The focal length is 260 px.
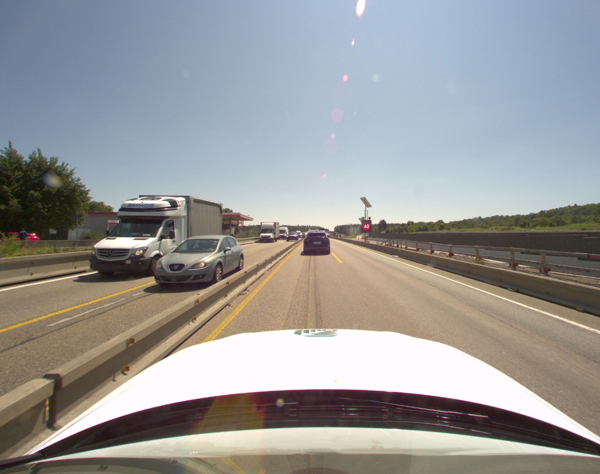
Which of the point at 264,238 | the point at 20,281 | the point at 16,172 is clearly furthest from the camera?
the point at 264,238

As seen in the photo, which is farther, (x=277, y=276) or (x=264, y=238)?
(x=264, y=238)

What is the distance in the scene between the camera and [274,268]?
36.9 feet

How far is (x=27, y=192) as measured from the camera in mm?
25921

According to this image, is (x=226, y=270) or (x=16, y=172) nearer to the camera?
(x=226, y=270)

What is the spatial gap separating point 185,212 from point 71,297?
561 cm

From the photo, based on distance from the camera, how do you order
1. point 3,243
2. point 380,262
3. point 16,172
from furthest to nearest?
1. point 16,172
2. point 3,243
3. point 380,262

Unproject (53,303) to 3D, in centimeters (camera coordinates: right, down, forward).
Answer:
(-547, 144, 622)

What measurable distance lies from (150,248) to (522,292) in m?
11.5

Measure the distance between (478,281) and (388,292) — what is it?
11.6 ft

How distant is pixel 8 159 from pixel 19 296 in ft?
90.7

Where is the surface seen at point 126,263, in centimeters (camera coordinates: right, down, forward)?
(-596, 88, 948)

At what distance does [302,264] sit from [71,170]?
31.1m

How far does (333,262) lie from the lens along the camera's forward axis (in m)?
12.6

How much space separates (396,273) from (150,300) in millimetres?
7266

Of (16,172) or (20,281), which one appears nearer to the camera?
(20,281)

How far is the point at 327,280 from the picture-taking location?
8.06m

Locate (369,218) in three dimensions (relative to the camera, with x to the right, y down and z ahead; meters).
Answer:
(9.47, -2.53, 35.17)

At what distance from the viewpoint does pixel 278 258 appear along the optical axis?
45.7 feet

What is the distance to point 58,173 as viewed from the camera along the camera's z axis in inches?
1112

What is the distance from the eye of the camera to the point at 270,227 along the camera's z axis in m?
40.8

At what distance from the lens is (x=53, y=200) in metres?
26.6

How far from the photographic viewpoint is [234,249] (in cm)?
978
